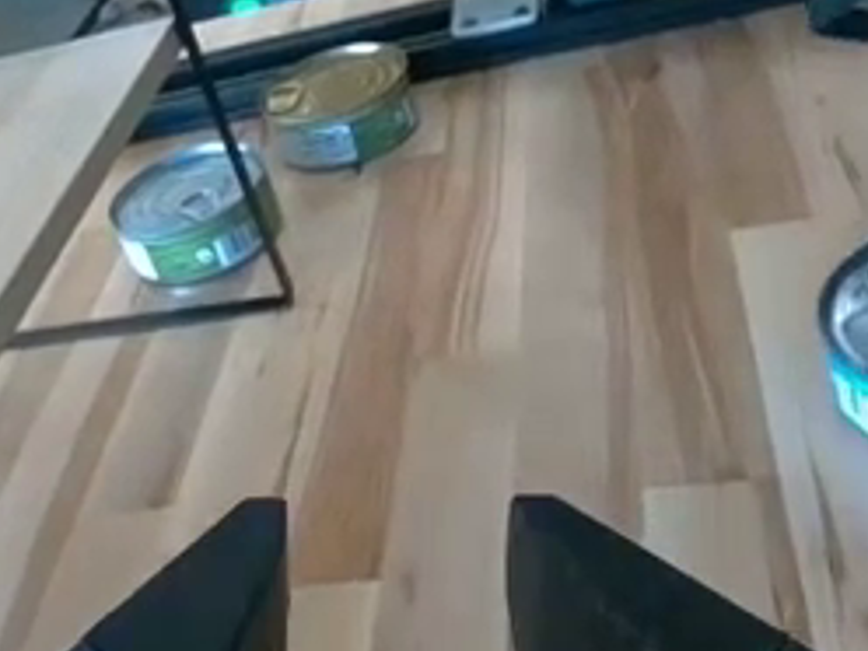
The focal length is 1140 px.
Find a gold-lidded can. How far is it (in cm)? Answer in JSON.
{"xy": [337, 106], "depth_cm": 61.8}
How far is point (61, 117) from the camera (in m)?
0.406
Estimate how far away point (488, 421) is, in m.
0.432
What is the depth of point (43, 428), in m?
0.521
